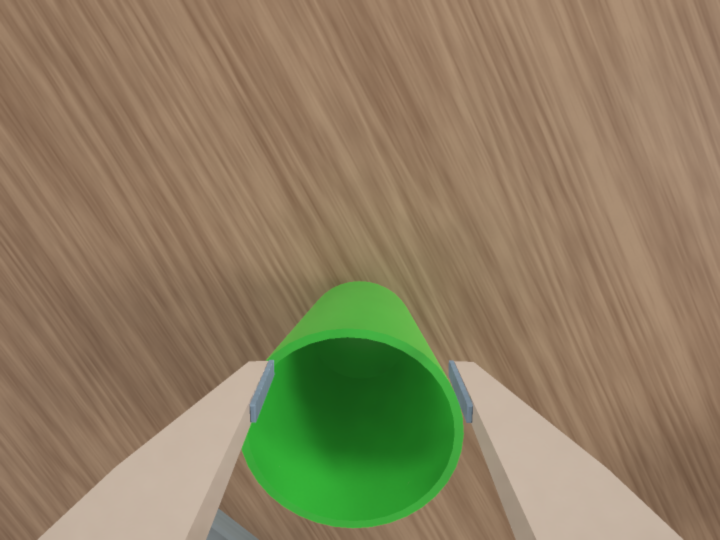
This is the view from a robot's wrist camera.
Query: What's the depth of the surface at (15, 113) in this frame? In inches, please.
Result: From the lens, the surface at (15, 113) is about 9.6 inches away.
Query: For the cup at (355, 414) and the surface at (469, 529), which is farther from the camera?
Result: For the cup at (355, 414) versus the surface at (469, 529), the deeper object is the surface at (469, 529).
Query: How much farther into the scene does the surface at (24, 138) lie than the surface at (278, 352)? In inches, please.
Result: The additional distance from the camera to the surface at (24, 138), beyond the surface at (278, 352), is 2.9 inches.
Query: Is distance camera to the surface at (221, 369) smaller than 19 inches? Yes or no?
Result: Yes.
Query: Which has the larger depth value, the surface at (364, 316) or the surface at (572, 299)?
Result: Measured from the camera, the farther of the surface at (364, 316) and the surface at (572, 299) is the surface at (572, 299).
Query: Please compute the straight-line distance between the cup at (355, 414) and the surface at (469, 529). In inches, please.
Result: distance from the cup at (355, 414) to the surface at (469, 529) is roughly 4.4 inches
